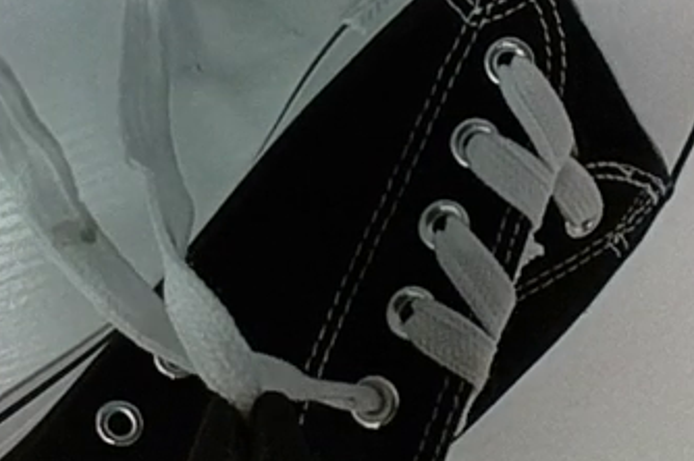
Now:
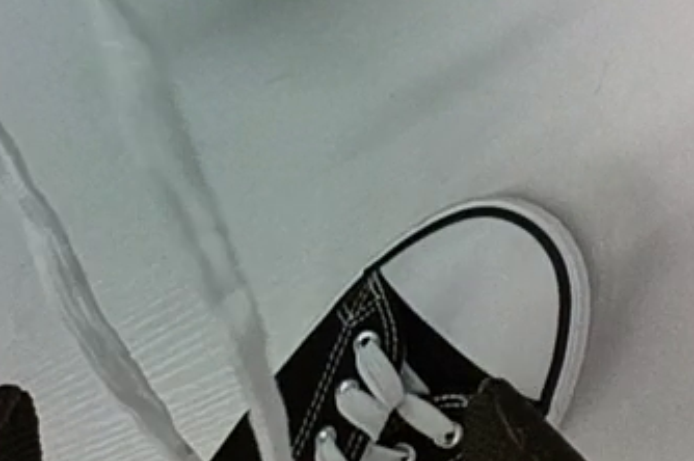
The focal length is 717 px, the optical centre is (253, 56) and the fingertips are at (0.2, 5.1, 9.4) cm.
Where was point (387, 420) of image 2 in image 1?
[549, 195]
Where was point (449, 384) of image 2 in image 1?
[608, 146]
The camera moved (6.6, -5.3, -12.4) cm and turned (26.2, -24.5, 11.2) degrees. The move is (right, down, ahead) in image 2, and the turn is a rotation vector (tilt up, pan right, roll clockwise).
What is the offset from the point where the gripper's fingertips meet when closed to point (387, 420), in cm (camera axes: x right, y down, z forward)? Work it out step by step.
Match in image 1: (549, 195)
Lens distortion: large, but it has little effect on this depth
Without the rotation = (549, 195) rotated by (-26.2, 24.5, -11.2) degrees = (1285, 607)
Disparity in x = 1285 - 387 = 898 px
Pixels from centre = 1285 - 253 = 1032 px
Depth = (focal length * move right - pixels from centre * move ahead) / disparity = (717 * 6.6 - 1032 * (-12.4)) / 898 = (4732.2 - (-12796.8)) / 898 = 17529 / 898 = 19.5 cm
Right of the camera: about 4.1 cm
Down from the camera: about 11.0 cm
From the fingertips = (right, down, depth) - fingertips = (4.1, 11.0, 19.5) - (0.2, 5.1, 9.4) = (3.9, 5.9, 10.1) cm
If I closed now, would that point be between the fingertips? no
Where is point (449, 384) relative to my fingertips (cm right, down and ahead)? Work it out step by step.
Match in image 1: (608, 146)
Lens distortion: large, but it has little effect on this depth
Without the rotation = (608, 146) rotated by (-26.2, 24.5, -11.2) degrees = (1364, 502)
Disparity in x = 1364 - 449 = 915 px
Pixels from centre = 1364 - 253 = 1111 px
Depth = (focal length * move right - pixels from centre * move ahead) / disparity = (717 * 6.6 - 1111 * (-12.4)) / 915 = (4732.2 - (-13776.4)) / 915 = 18508.6 / 915 = 20.2 cm
Right of the camera: about 6.1 cm
Down from the camera: about 10.2 cm
From the fingertips = (right, down, depth) - fingertips = (6.1, 10.2, 20.2) - (0.2, 5.1, 9.4) = (5.9, 5.1, 10.8) cm
If I closed now, would that point be between the fingertips? no
